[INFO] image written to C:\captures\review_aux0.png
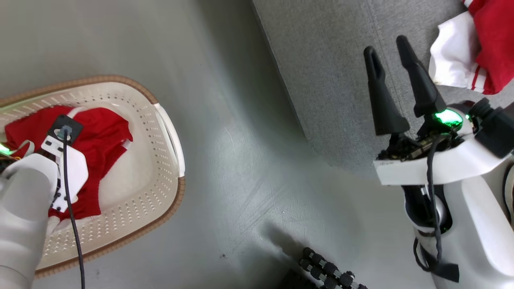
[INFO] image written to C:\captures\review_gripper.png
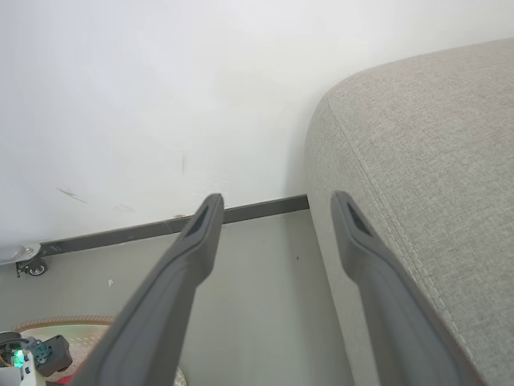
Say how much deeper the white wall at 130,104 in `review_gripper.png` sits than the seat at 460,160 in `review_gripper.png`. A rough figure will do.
Around 25 centimetres, I think.
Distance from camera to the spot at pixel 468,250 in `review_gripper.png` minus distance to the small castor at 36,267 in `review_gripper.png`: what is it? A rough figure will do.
My estimate is -47 centimetres.
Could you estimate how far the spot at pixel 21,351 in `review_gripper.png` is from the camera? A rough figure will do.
It's roughly 27 centimetres from the lens.
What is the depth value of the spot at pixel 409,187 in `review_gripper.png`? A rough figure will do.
It's roughly 18 centimetres from the lens.
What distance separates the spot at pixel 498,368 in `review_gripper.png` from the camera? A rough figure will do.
Roughly 11 centimetres from the viewpoint.
